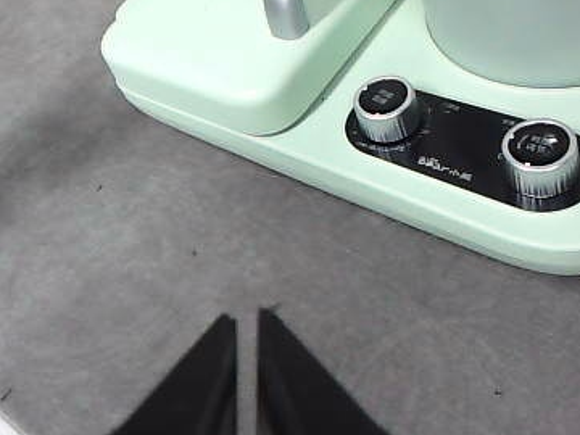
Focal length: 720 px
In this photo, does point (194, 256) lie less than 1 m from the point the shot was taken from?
Yep.
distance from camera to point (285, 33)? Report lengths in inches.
About 16.5 in.
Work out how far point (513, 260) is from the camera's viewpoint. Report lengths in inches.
Around 14.4 in.
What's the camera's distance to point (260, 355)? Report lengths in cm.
I'd say 11.4 cm.
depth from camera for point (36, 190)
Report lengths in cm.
The depth is 55.0 cm.
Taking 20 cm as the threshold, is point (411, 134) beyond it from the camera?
Yep.
